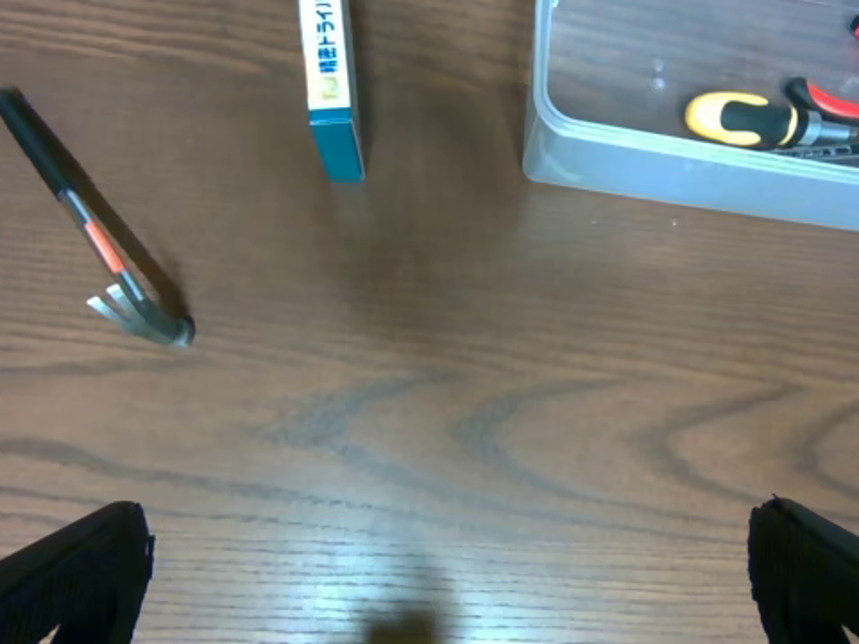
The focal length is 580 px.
State the lateral offset of the screwdriver with respect to the gripper tips. I need it in mm. Answer in a sentence. -> It's 161 mm right.
vertical distance from gripper axis to the screwdriver (end-effector frame), in mm? Answer in a sentence. -> Moving 30 mm up aligns it.
Along the line the hand is pointing, how far ahead of the fingertips does the screwdriver lie, in mm? Tell me briefly. -> 296 mm forward.
